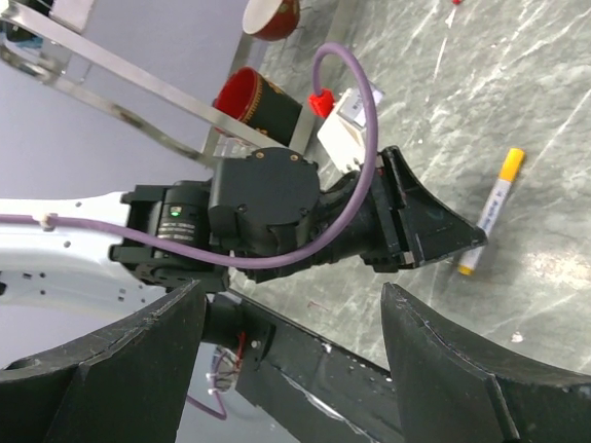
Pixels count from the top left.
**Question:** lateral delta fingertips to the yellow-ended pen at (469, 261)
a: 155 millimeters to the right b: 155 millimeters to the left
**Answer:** a

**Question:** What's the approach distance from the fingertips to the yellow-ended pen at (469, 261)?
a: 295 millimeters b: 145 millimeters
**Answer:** b

